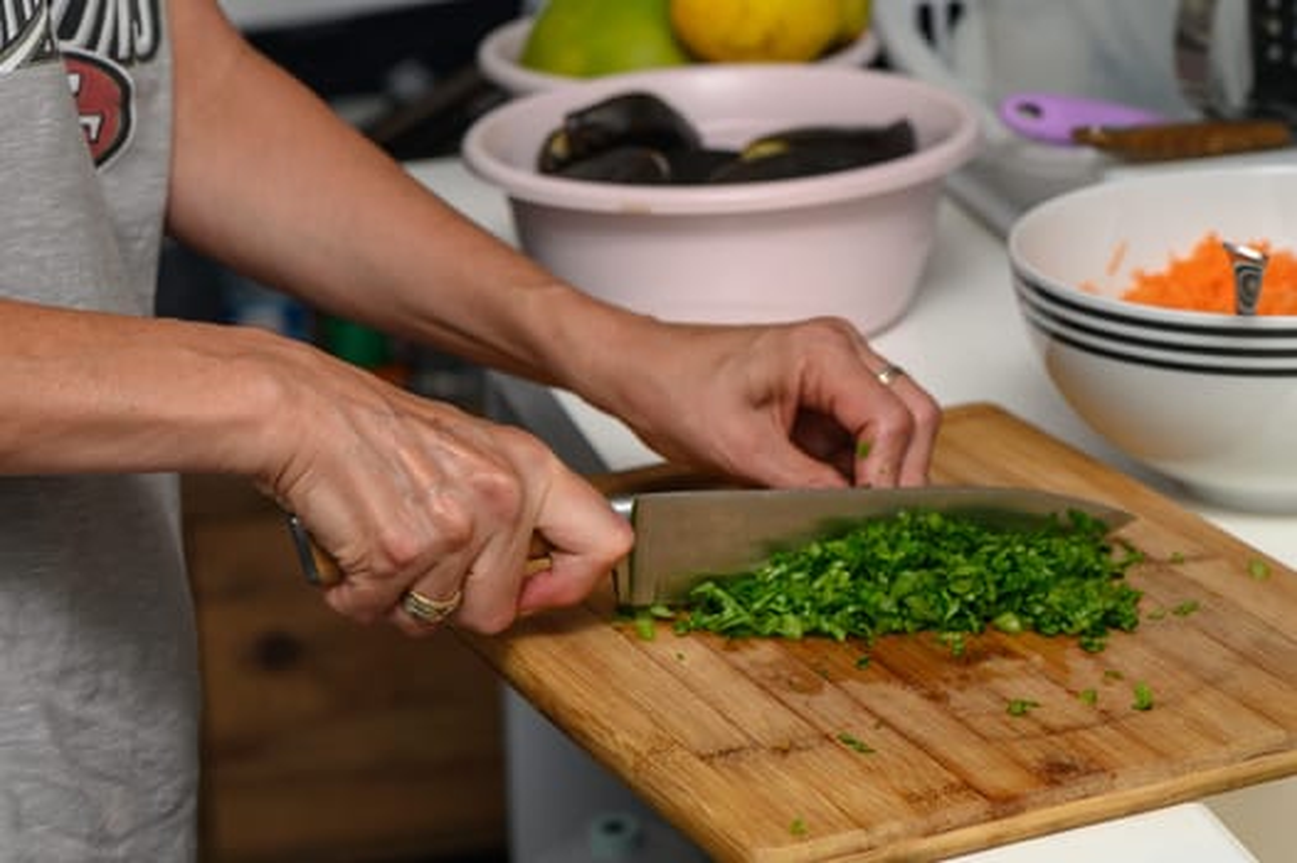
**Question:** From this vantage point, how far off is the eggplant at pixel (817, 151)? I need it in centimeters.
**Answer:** 170.1 centimeters

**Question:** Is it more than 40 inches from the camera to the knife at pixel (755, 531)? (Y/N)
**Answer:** Y

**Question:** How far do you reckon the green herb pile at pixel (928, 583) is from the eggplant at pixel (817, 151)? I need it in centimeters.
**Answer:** 36.4 centimeters

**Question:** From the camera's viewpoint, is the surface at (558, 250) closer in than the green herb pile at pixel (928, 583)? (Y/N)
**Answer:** N

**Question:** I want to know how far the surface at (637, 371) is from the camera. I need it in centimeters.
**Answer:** 148.9 centimeters

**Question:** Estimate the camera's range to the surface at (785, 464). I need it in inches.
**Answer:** 58.2 inches

